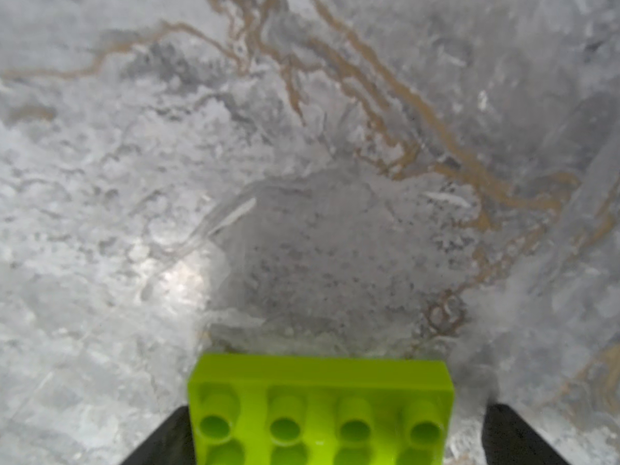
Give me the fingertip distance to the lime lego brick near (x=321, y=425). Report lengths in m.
0.014 meters
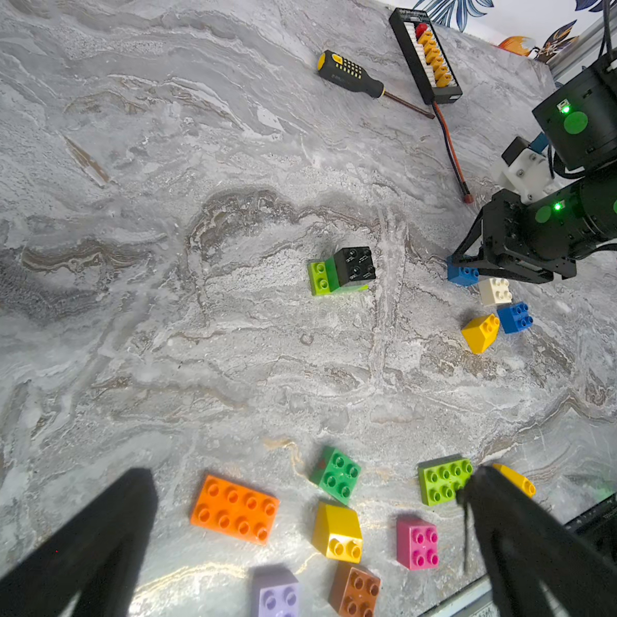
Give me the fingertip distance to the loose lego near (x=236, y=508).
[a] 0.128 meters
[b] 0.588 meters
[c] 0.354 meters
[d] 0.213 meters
d
